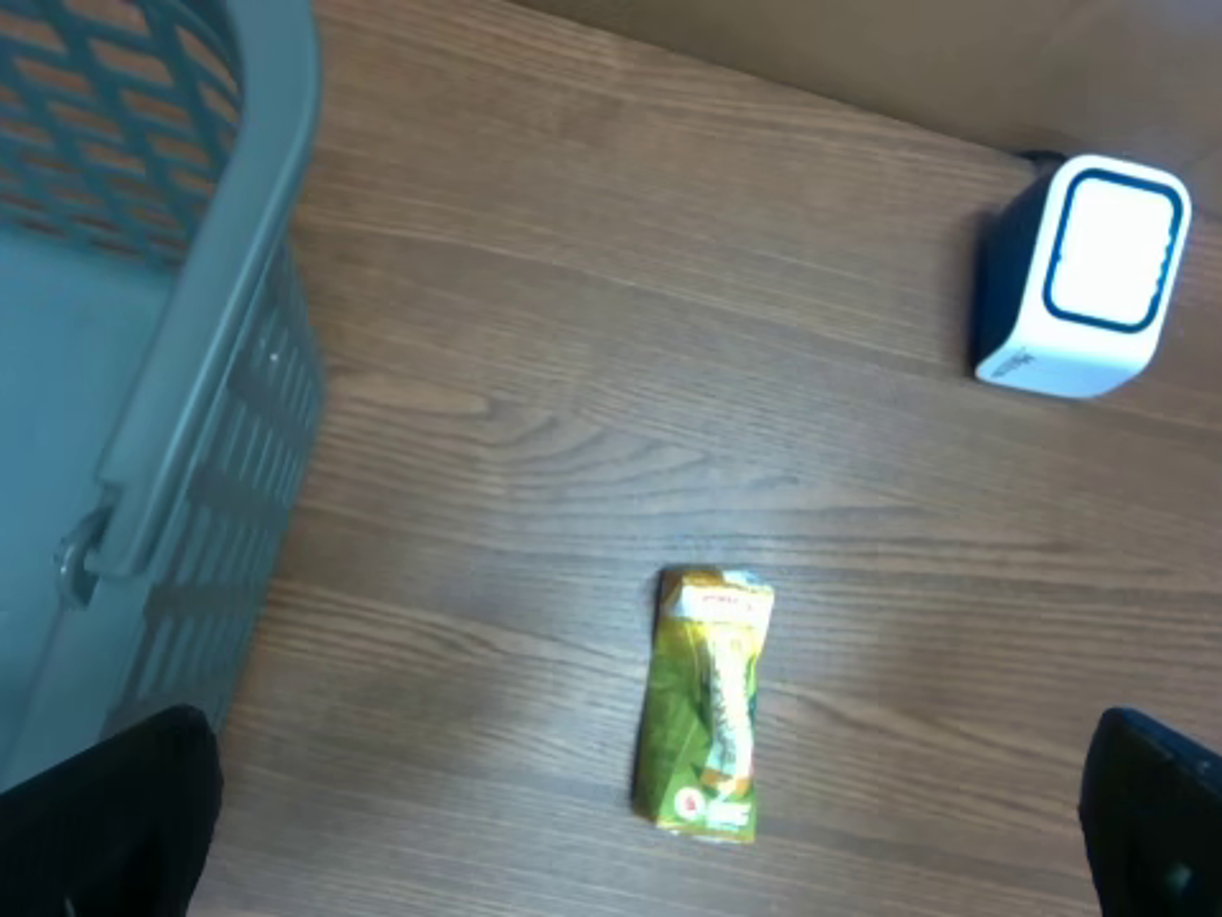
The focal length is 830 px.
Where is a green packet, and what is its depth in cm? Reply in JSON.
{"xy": [693, 773], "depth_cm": 41.5}
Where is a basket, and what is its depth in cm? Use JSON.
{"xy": [70, 368], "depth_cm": 42.8}
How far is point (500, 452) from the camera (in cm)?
46.7
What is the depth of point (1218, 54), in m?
0.449
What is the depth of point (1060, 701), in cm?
49.5
